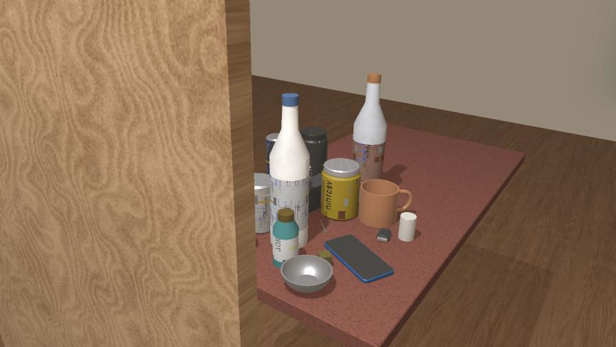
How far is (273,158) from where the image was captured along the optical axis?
2.733ft

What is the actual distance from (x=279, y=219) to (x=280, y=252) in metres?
0.06

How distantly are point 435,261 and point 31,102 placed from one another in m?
0.71

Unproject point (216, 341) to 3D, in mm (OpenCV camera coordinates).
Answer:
(-73, 134, 362)

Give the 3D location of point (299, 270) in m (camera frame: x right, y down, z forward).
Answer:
(-0.016, 0.175, 0.821)

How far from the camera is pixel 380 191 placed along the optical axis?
3.404 feet

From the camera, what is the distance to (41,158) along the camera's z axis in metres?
0.44

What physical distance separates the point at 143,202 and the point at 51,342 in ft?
1.26

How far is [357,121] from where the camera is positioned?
1030mm

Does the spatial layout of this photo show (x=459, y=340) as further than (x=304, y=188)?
Yes

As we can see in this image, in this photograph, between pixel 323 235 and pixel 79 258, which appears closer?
pixel 79 258

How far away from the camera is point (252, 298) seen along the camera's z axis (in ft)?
1.12

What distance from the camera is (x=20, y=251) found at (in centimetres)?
56.2

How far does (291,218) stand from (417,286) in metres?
0.25

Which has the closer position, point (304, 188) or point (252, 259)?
point (252, 259)

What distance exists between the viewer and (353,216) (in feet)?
3.32

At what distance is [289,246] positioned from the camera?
0.82m

